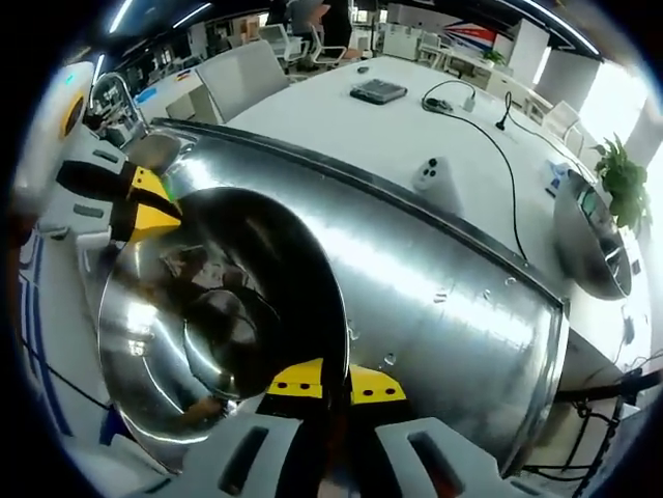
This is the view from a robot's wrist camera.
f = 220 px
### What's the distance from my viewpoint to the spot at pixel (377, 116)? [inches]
17.1 inches

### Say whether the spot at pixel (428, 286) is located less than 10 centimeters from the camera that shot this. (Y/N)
N

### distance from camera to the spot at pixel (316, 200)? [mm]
250 millimeters

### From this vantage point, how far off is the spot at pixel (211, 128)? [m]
0.334 meters

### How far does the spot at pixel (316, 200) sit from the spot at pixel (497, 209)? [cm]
31.9 centimeters

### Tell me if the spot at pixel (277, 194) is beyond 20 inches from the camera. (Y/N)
N

